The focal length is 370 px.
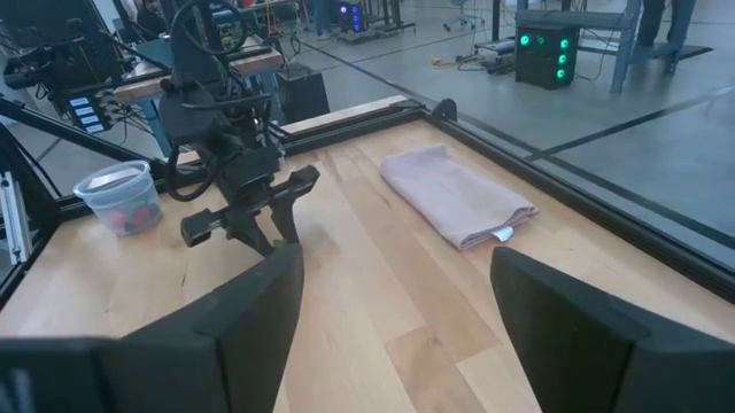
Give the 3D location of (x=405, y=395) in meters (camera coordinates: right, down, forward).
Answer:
(0.032, 0.152, 0.295)

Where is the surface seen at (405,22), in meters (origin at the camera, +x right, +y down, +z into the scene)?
(0.597, -2.712, 5.528)

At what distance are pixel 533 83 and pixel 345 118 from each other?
122.61 inches

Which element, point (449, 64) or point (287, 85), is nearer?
point (287, 85)

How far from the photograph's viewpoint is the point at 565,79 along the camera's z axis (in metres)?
3.181

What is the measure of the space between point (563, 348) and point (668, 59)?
413.7cm

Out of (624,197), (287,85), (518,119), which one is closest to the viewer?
(624,197)

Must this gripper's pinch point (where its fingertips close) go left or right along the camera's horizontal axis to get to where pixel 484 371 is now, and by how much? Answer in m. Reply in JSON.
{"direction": "right", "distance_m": 0.086}

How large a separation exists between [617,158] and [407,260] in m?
2.206

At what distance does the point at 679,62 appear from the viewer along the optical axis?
320.1 centimetres

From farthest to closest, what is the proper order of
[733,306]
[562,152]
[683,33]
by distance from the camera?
[683,33] → [562,152] → [733,306]

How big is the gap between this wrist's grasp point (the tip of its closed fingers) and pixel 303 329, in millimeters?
288

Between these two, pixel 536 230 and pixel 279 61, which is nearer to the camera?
pixel 536 230

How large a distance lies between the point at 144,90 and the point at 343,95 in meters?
2.202

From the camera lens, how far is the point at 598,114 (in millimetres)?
2637

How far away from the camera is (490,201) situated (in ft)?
1.545

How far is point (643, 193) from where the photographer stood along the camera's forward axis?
1816 millimetres

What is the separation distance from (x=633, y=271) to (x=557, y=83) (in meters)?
3.330

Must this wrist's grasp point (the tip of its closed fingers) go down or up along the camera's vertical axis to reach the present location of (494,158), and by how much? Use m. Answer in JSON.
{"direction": "up", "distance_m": 0.090}

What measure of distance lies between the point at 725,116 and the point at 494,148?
2725 millimetres

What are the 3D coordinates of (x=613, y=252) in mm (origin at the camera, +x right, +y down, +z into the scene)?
(260, 51, 387)

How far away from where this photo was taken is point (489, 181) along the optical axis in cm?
50.5

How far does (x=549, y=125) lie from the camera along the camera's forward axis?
260.3 centimetres

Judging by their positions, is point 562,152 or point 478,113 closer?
point 562,152

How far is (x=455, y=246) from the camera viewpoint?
1.431 ft

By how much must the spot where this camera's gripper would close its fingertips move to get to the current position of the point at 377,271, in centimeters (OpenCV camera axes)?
(0.2, 5.8, 31.3)

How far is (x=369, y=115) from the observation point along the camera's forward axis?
31.84 inches
